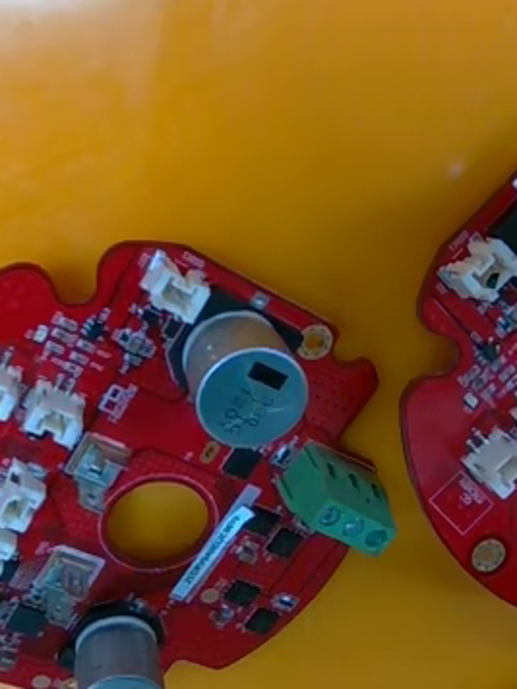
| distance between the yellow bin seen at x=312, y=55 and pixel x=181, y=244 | 0.034 metres. |
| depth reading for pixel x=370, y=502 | 0.129 metres. |
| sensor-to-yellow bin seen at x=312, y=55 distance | 0.115 metres. |
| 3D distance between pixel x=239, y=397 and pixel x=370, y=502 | 0.035 metres. |
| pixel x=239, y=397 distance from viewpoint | 0.109 metres. |
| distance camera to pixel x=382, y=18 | 0.114 metres. |
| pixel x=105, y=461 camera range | 0.122 metres. |
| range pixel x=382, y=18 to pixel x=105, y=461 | 0.080 metres. |
